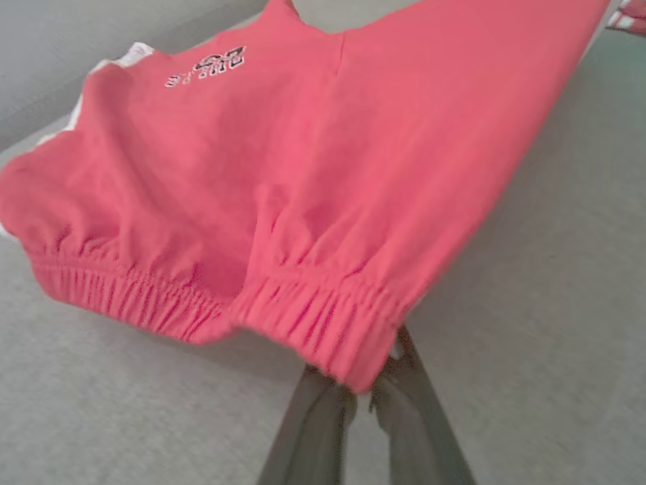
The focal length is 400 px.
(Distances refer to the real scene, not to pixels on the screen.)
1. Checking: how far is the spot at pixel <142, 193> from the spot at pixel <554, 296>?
6.8 inches.
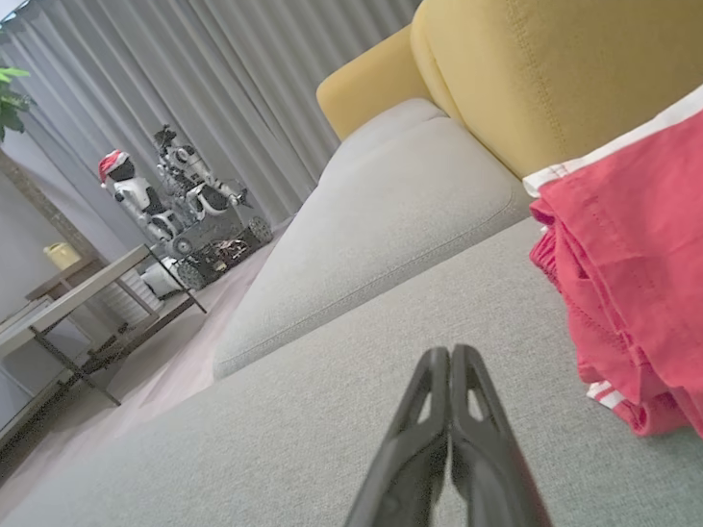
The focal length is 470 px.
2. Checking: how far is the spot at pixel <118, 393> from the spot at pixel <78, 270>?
42.9 inches.
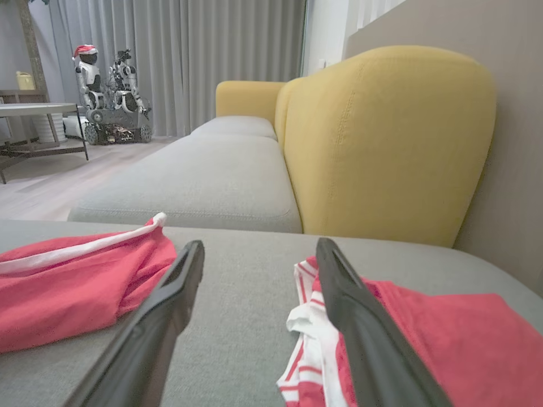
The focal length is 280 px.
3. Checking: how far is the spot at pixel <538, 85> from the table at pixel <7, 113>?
95.2 inches.
